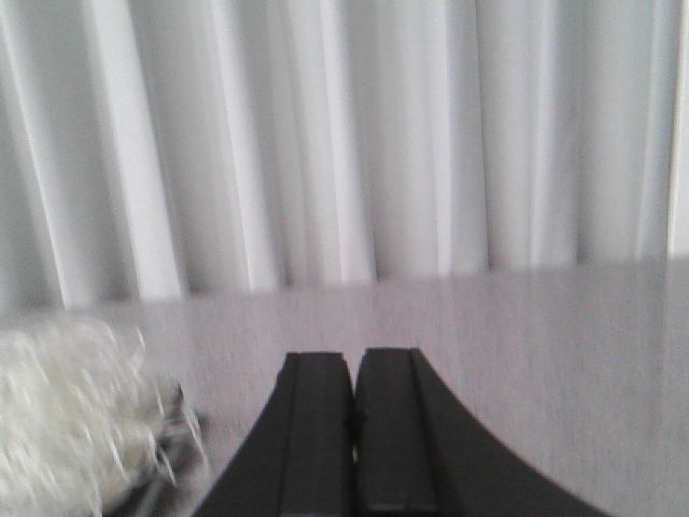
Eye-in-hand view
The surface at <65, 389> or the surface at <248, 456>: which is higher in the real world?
The surface at <248, 456>
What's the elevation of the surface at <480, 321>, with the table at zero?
0.0 cm
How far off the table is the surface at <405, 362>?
18.5 cm
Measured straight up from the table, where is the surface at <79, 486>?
3.5 cm
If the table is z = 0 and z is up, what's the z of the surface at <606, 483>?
0.0 cm
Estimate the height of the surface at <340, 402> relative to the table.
18.5 cm
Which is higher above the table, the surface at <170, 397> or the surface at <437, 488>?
The surface at <437, 488>
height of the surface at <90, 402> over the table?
6.4 cm
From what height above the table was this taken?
23.2 cm
